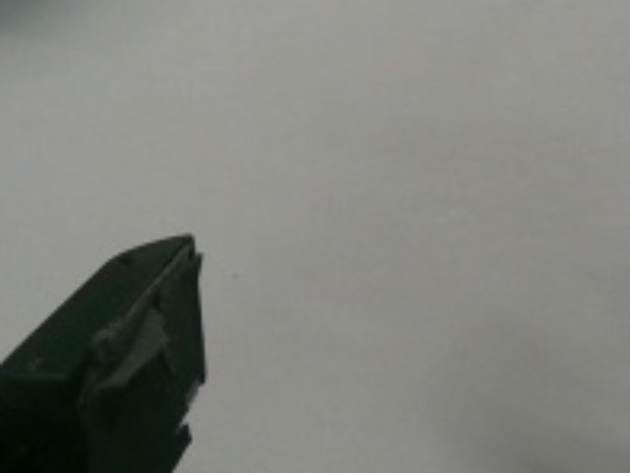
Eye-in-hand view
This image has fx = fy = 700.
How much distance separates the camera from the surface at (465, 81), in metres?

Approx. 0.195 metres.

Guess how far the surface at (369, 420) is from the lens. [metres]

Approx. 0.149 metres.

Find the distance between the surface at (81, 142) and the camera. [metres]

Approx. 0.215 metres.

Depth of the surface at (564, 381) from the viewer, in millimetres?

Approx. 143 millimetres.

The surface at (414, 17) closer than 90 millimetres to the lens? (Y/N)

N.

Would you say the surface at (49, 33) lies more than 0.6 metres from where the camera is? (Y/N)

N.

